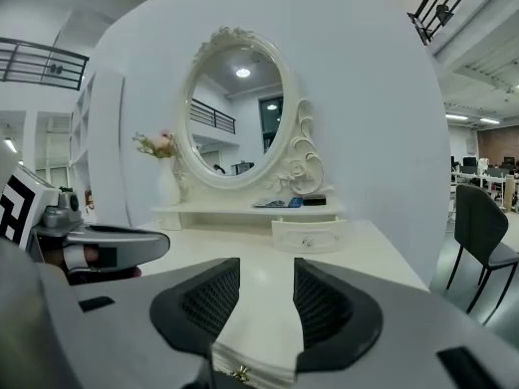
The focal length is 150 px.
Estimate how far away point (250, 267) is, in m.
0.293
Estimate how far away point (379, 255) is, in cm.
26.3
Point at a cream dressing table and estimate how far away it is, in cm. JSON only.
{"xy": [370, 247], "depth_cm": 30.1}
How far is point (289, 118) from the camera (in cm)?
45.6
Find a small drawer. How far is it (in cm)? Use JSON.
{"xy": [307, 237], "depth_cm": 31.5}
